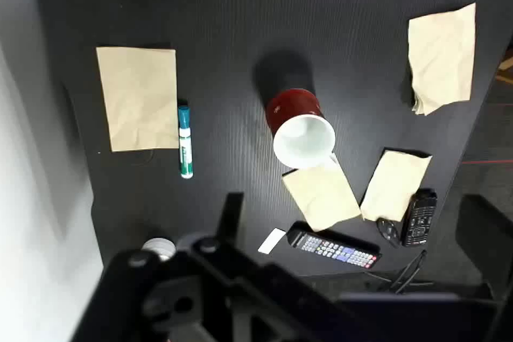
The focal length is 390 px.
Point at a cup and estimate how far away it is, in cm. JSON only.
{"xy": [302, 131], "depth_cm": 67.0}
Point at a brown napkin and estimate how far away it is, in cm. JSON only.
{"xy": [137, 69], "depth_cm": 57.9}
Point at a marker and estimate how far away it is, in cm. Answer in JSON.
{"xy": [183, 110], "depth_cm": 60.7}
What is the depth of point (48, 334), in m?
0.800
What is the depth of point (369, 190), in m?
0.782
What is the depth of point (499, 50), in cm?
64.7
